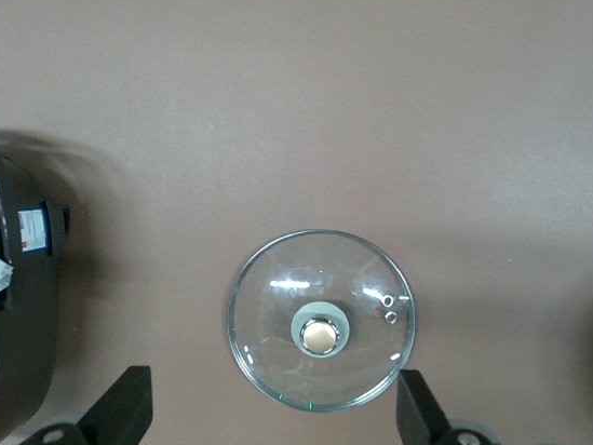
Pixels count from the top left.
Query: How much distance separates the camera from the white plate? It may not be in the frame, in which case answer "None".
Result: None
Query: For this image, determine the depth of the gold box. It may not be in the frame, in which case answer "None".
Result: None
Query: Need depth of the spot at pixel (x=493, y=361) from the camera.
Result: 52.7 cm.
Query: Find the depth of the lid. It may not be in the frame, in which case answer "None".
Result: 48.5 cm.
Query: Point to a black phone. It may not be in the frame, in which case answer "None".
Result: None
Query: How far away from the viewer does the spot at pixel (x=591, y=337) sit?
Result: 51.6 cm.
